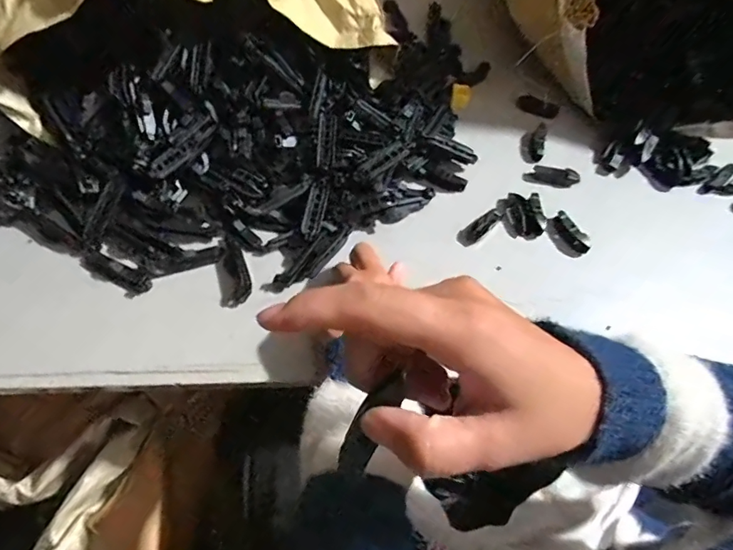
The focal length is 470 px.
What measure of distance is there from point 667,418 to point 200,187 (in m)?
0.432

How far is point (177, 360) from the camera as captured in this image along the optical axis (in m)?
0.411

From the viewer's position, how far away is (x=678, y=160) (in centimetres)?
56.0

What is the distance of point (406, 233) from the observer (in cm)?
49.7

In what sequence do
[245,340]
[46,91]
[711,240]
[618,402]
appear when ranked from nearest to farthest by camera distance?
[618,402] < [245,340] < [46,91] < [711,240]

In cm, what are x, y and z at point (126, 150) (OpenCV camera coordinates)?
(-24.2, -12.5, 47.4)

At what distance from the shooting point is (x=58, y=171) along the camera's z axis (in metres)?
0.474

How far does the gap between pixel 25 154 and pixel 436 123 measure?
0.439m

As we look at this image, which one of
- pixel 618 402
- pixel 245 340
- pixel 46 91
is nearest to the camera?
pixel 618 402

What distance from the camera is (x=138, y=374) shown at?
15.78 inches

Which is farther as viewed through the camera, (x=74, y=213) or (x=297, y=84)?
(x=297, y=84)

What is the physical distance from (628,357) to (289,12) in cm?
47.0

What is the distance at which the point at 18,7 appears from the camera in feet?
1.394

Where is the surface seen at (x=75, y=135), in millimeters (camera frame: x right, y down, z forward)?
(-298, -143, 481)

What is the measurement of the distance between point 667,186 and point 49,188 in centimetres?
68.0

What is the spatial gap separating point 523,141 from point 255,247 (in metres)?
0.345

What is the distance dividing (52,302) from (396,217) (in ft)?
1.109

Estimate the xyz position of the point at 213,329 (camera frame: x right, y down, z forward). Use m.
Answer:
(-0.139, 0.050, 0.426)

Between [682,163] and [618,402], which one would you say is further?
[682,163]

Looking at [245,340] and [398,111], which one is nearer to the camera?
[245,340]

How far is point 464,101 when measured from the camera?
0.611 metres

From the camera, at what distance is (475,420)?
0.174m

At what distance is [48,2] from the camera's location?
0.419 meters
